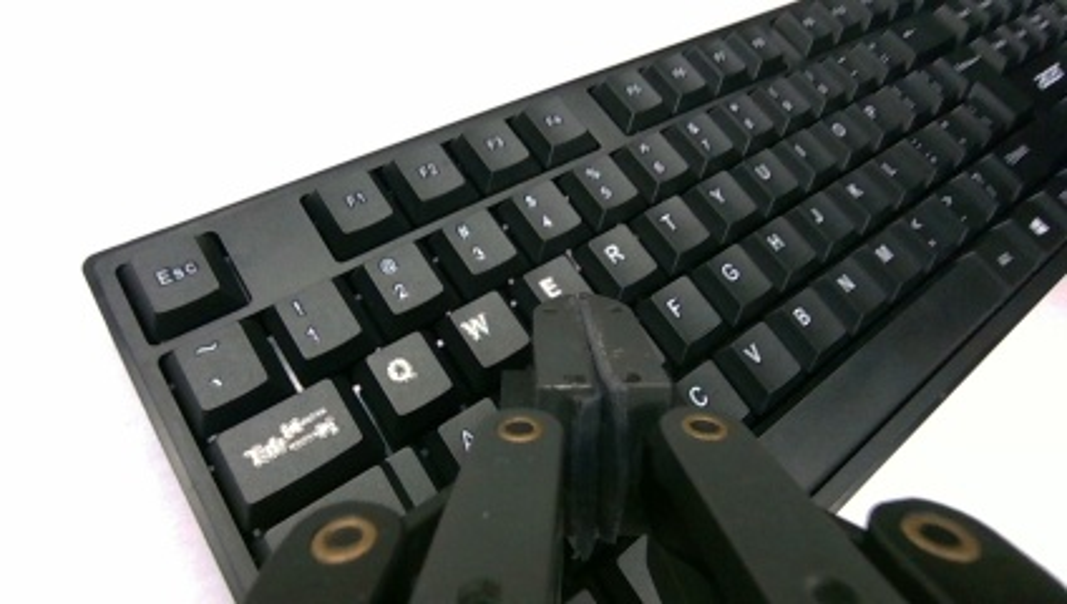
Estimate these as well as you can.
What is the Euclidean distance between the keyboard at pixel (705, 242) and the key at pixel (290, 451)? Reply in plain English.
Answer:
I'd say 10.4 centimeters.
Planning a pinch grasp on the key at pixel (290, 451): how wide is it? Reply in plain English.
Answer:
Around 1.8 centimeters across.
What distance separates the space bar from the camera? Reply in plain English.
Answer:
It's roughly 12.4 centimeters from the lens.
